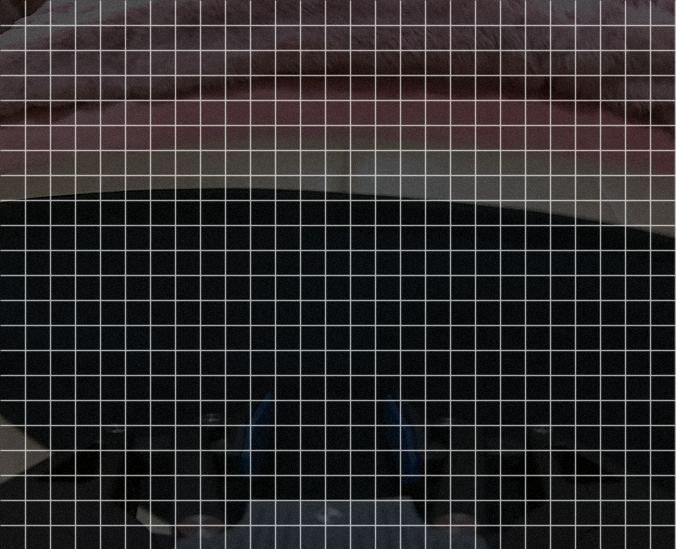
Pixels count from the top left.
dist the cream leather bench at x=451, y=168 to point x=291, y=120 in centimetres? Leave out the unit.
14.3
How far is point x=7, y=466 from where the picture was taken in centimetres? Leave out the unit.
16.5
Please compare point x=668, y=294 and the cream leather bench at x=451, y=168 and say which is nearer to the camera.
point x=668, y=294
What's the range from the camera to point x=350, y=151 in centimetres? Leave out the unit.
32.6
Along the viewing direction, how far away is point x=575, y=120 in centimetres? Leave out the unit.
35.2
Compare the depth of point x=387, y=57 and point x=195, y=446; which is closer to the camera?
point x=195, y=446
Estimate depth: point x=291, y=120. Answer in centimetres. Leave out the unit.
35.6
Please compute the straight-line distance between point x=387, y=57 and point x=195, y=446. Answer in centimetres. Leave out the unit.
35.8
